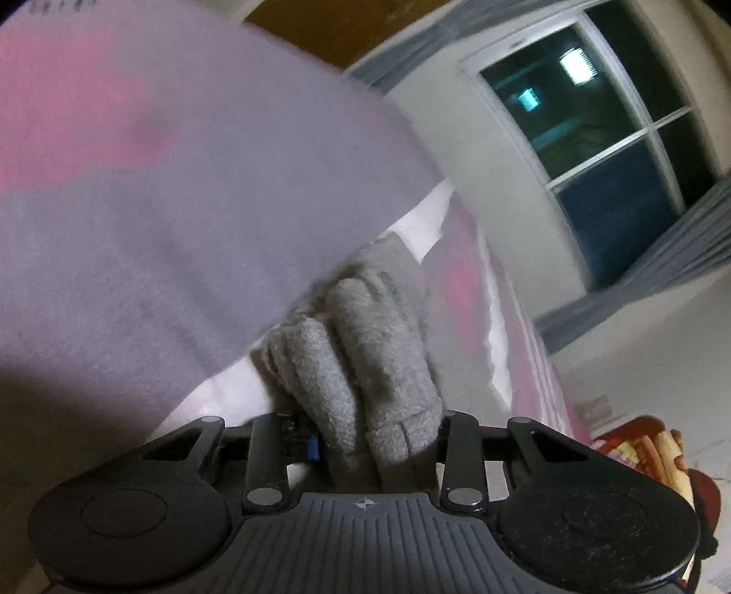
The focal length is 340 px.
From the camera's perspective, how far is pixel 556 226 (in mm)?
1712

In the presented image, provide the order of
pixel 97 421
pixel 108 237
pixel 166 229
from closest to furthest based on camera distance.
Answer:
pixel 97 421 → pixel 108 237 → pixel 166 229

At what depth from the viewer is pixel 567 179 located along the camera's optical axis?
63.22 inches

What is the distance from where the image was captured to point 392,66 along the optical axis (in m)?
1.370

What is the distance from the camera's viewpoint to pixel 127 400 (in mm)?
76

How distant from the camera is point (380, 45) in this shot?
139.6cm

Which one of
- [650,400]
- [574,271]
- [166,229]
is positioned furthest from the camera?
[574,271]

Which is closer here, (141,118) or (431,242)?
(141,118)

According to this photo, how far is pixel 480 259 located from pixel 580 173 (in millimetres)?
1444

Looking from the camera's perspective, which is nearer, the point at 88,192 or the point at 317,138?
the point at 88,192

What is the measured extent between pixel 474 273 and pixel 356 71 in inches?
56.73

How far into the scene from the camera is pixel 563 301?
1.890 metres

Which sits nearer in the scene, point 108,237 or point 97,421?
point 97,421

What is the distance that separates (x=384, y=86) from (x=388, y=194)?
1538 mm

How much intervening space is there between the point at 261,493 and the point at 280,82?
35.1 cm

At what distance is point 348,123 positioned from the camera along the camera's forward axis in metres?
0.396

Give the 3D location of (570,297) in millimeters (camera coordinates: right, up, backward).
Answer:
(1258, 108, -1869)

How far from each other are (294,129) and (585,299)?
2115 mm

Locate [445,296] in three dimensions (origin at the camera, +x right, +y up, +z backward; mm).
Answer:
(80, 19, -355)

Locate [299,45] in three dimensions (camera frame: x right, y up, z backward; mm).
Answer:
(-398, 1533, -1471)

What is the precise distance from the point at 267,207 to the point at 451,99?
5.921ft

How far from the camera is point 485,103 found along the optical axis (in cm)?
149.6

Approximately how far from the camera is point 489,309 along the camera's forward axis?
0.527 m
